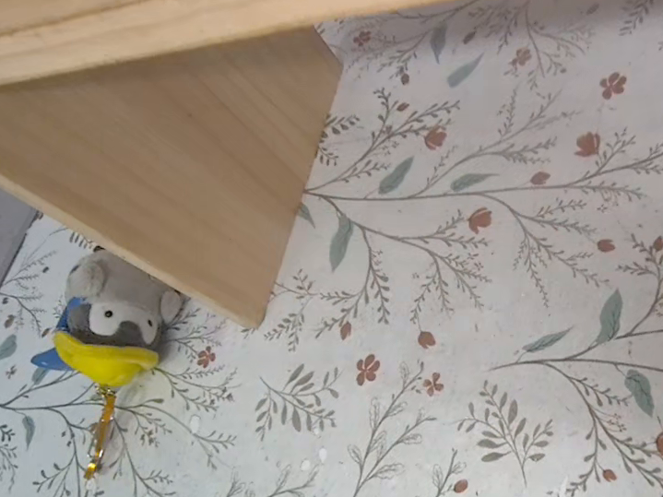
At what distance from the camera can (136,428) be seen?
450 millimetres

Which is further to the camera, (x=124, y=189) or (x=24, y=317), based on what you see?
(x=24, y=317)

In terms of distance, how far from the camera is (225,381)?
423 mm

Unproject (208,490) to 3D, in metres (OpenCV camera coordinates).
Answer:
(-0.070, 0.135, 0.388)

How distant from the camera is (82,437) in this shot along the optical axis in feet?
1.562

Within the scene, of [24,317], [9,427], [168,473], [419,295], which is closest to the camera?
[419,295]

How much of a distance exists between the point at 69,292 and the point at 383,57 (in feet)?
0.844

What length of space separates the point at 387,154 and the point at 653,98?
0.576 feet

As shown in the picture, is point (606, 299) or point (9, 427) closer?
point (606, 299)

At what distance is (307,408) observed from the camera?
374mm

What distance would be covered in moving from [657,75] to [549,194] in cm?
9.1

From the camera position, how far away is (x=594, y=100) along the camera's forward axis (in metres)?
0.356

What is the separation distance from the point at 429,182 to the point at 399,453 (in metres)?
0.163

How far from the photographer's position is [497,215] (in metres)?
0.358

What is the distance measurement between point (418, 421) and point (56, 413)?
0.971 ft

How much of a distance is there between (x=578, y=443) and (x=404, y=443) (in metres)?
0.096

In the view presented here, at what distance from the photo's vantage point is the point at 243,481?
37.6cm

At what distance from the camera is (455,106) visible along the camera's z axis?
41.9cm

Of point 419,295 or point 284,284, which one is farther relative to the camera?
point 284,284

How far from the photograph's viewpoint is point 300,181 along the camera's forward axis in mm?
461

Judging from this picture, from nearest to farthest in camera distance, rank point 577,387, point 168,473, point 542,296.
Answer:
point 577,387
point 542,296
point 168,473

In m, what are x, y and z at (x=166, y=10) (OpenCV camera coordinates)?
(-0.038, -0.054, 0.182)

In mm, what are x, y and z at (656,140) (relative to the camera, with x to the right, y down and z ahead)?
(178, -58, 319)
